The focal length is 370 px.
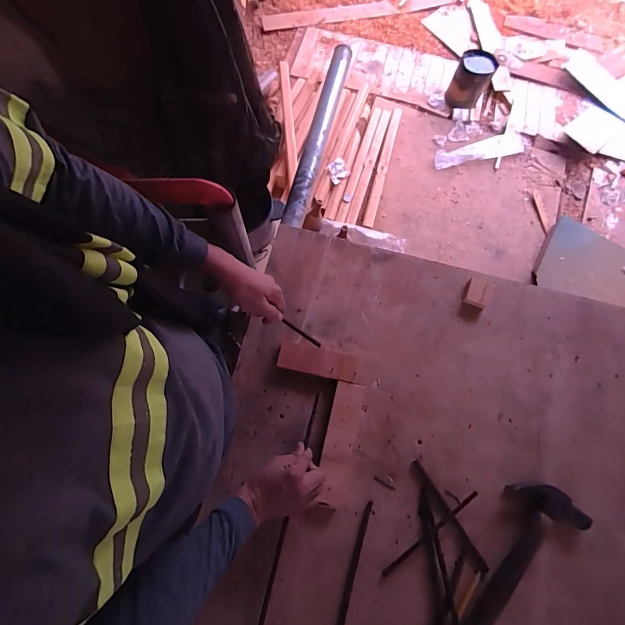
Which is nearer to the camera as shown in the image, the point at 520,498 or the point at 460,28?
the point at 520,498

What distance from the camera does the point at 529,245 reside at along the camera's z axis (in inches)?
64.99

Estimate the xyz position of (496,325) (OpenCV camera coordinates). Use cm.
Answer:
(35.4, 2.5, 71.9)

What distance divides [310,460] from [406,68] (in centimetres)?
202.0

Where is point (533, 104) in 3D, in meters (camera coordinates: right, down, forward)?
(1.107, -1.042, 1.875)

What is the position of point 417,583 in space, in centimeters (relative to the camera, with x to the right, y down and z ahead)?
(16.9, 43.6, 60.2)

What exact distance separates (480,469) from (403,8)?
2.375 metres

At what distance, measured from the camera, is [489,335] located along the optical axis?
2.342 feet

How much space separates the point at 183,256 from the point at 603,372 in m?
0.767

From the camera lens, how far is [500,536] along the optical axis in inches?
24.10

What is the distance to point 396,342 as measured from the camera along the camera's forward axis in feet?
2.324

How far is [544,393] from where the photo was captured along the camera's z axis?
0.691 metres

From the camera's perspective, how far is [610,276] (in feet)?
5.188

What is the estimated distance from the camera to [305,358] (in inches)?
26.85

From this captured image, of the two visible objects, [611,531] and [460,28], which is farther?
[460,28]

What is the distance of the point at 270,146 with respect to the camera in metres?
0.833

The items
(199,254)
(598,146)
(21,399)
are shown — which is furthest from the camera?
(598,146)

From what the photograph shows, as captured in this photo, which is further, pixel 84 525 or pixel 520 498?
pixel 520 498

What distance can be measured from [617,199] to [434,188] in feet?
2.866

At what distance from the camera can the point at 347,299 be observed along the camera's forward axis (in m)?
0.733

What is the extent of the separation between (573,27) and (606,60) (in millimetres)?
262

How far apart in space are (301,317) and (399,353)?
197 mm

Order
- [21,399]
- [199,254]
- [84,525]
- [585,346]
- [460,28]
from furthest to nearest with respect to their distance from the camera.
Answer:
[460,28], [585,346], [199,254], [84,525], [21,399]
